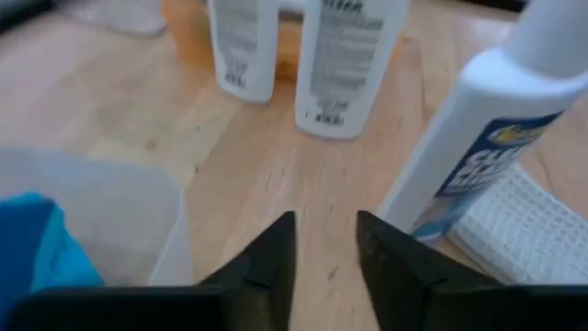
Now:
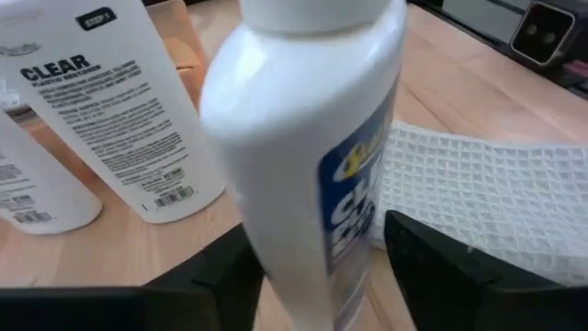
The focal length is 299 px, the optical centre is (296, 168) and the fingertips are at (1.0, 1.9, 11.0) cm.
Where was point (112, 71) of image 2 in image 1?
[368, 20]
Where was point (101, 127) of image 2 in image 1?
[331, 50]
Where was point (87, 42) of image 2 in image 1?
out of view
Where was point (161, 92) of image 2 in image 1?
[379, 49]
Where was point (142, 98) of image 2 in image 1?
[367, 47]
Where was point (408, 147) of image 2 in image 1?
[515, 188]
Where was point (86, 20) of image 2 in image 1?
out of view
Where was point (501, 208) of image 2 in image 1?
[563, 267]
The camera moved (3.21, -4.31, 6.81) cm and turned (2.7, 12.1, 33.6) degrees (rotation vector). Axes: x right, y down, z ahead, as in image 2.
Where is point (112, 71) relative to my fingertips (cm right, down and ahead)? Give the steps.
Match in image 1: (368, 20)
Lens distortion: small
Corrected for the turn = (368, 20) rotated by (-2.7, -12.1, -33.6) degrees = (219, 39)
Disparity in x = 219 - 112 = 107 px
Pixels from centre = 219 - 296 = -77 px
Depth = (focal length * move right - pixels from centre * move ahead) / disparity = (299 * 3.21 - (-77) * 6.81) / 107 = (959.79 - (-524.37)) / 107 = 1484.16 / 107 = 13.9 cm
Right of the camera ~ -8.7 cm
Down from the camera ~ -4.6 cm
From the fingertips = (right, down, depth) - fingertips = (-8.7, -4.6, 13.9) - (1.0, 1.9, 11.0) = (-9.7, -6.5, 2.9) cm
Between the fingers? no
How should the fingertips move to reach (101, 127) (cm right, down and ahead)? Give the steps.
Match in image 1: (331, 50)
Lens distortion: small
Corrected for the turn = (331, 50) rotated by (-2.7, -12.1, -33.6) degrees = (204, 81)
Disparity in x = 204 - 101 = 103 px
Pixels from centre = 204 - 296 = -92 px
Depth = (focal length * move right - pixels from centre * move ahead) / disparity = (299 * 3.21 - (-92) * 6.81) / 103 = (959.79 - (-626.52)) / 103 = 1586.31 / 103 = 15.4 cm
Right of the camera ~ -10.2 cm
Down from the camera ~ -2.2 cm
From the fingertips = (right, down, depth) - fingertips = (-10.2, -2.2, 15.4) - (1.0, 1.9, 11.0) = (-11.2, -4.1, 4.4) cm
Between the fingers? no
